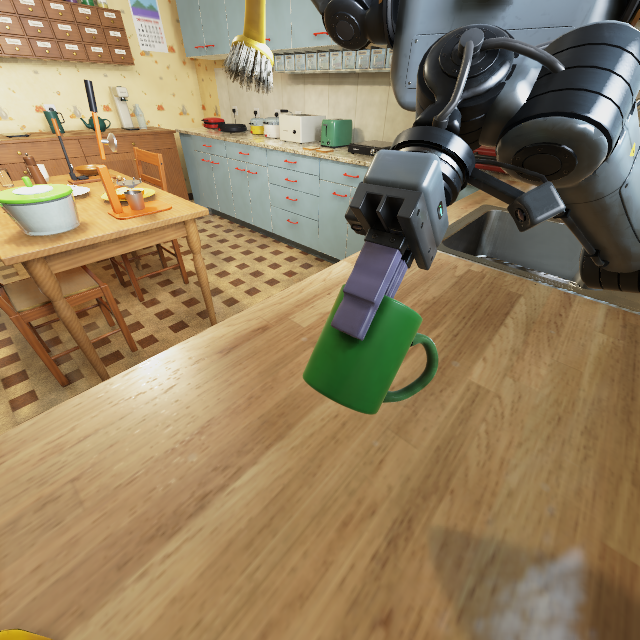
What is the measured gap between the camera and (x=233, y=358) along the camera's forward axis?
1.490 ft

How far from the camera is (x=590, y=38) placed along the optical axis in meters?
0.194

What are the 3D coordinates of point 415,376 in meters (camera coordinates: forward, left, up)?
(0.433, -0.139, -0.082)

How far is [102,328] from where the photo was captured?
191.5 cm

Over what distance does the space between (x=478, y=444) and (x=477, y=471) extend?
0.114ft

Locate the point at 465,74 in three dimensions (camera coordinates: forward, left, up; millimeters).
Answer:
(202, -98, 166)

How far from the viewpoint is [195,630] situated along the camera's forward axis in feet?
0.738

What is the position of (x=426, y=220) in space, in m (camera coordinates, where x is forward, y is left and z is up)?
(0.221, -0.079, 0.074)

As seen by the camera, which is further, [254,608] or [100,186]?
[100,186]

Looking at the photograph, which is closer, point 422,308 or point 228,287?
point 422,308

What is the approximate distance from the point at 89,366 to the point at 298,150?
80.12 inches

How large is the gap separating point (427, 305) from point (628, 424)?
316 mm

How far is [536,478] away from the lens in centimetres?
32.1

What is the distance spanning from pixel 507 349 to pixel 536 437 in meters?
0.162

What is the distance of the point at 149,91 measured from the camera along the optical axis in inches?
131.46

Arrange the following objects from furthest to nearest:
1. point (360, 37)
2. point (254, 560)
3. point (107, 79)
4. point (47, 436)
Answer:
point (107, 79) → point (360, 37) → point (47, 436) → point (254, 560)

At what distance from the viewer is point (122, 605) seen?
0.235 metres

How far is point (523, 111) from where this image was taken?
210 mm

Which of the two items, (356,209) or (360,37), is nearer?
(356,209)

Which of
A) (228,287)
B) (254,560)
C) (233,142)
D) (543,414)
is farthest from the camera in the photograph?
(233,142)

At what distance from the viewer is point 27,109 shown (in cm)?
273.6

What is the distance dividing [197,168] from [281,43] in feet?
5.317

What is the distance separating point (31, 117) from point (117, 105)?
0.740 metres
